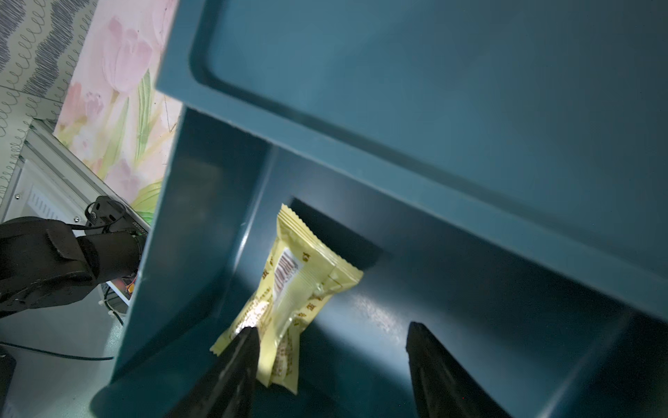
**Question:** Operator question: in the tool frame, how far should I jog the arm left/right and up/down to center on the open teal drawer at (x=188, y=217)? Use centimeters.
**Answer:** left 6.1 / up 3.9

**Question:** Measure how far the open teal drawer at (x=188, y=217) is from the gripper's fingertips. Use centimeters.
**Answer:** 7.6

